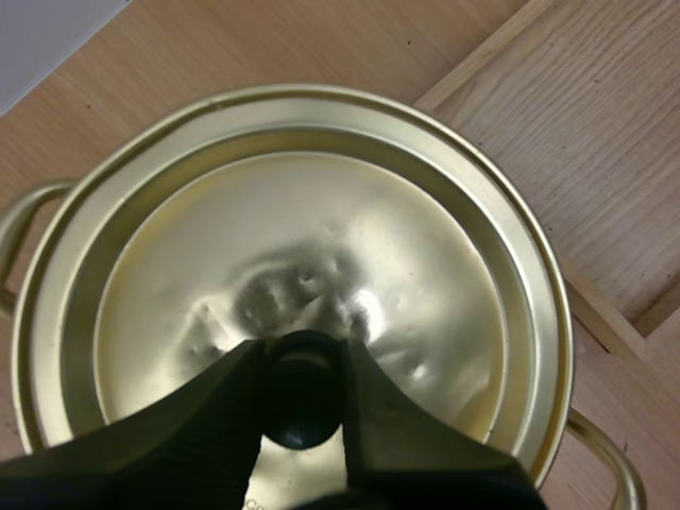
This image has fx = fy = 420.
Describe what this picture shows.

A gripper's dark fingers are around the black knob of a dented gold lid on a two-handled pot, which sits on a wooden surface.

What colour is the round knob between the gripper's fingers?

Black

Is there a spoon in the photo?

No, there is no spoon in view.

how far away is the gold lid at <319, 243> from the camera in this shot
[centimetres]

13.9 centimeters

